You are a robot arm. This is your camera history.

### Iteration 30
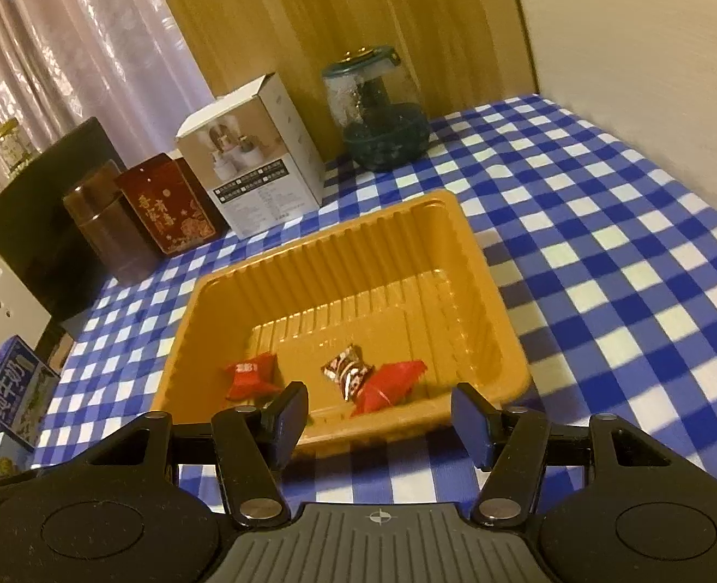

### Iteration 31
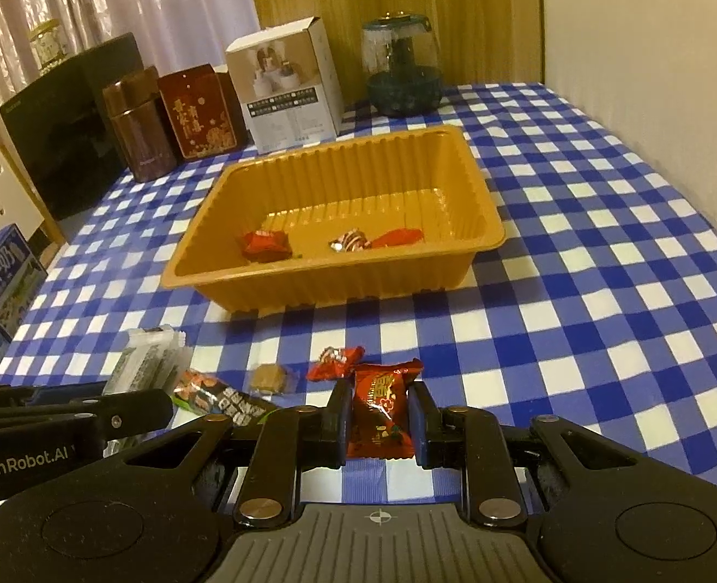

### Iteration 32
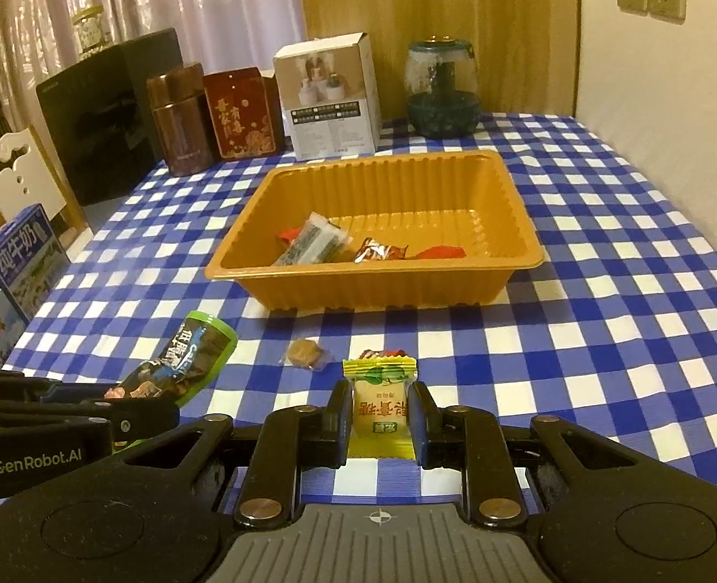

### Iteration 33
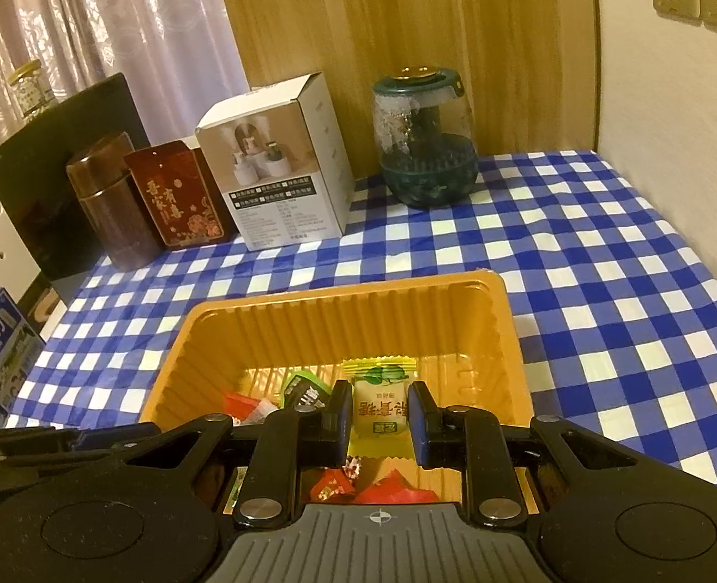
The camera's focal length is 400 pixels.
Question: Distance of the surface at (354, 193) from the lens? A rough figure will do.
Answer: 0.57 m

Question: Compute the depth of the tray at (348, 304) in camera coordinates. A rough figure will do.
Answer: 0.32 m

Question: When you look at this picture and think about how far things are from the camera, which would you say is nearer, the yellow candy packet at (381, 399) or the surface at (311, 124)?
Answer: The yellow candy packet at (381, 399)

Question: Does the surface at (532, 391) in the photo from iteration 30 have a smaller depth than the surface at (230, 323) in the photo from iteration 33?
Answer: Yes

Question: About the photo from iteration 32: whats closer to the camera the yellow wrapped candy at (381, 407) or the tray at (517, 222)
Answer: The yellow wrapped candy

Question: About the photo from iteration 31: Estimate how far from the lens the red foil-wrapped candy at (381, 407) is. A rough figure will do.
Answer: 0.13 m

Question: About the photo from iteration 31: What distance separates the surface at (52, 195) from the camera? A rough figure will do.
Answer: 0.84 m

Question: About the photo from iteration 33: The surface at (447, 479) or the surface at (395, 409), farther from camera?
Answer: The surface at (447, 479)

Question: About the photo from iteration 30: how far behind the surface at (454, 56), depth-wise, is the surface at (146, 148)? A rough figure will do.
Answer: 0.81 m

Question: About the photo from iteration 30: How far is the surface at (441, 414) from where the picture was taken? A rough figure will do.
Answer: 0.20 m

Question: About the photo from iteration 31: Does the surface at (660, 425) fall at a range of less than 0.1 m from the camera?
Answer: No

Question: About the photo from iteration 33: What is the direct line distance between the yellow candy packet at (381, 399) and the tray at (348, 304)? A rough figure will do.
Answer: 0.19 m

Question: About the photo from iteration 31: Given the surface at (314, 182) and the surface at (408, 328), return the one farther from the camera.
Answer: The surface at (314, 182)

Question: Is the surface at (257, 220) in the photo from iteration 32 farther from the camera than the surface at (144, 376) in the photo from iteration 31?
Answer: Yes

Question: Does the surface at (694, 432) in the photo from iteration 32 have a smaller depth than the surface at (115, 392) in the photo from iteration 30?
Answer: Yes

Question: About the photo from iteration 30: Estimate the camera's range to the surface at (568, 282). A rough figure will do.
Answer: 0.30 m

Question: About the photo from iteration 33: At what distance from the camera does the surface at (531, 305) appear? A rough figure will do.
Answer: 0.35 m

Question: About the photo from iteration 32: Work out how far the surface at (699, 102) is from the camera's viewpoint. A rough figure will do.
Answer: 0.32 m

